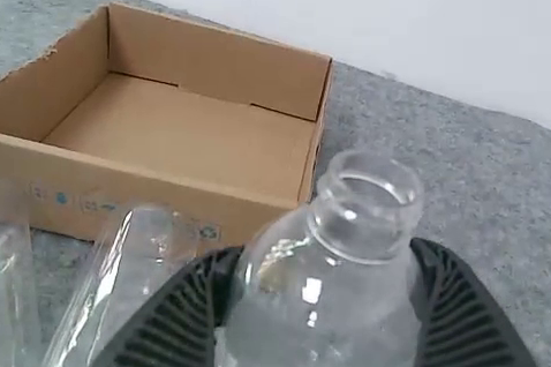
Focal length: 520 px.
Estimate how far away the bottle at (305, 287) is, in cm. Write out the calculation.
Actual size ≈ 4.1 cm
Opposite edges: (233, 287), (421, 287)
Size in the image = 421 - 233 = 188 px
Depth = focal length * actual size / size in the image = 520 * 4.1 / 188 = 11.3 cm
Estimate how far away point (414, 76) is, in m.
0.535
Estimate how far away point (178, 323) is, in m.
0.094
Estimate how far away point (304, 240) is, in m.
0.114
